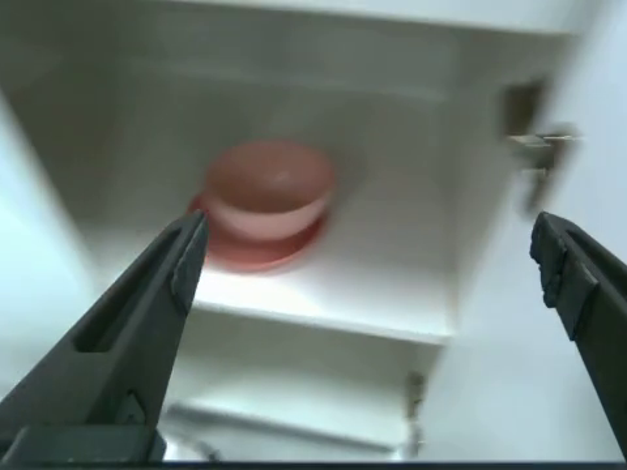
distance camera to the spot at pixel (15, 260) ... 408 millimetres
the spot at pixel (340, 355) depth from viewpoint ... 687 millimetres
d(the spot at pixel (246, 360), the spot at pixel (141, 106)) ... 425 millimetres
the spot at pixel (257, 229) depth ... 440 millimetres
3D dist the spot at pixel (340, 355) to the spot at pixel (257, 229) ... 333 millimetres
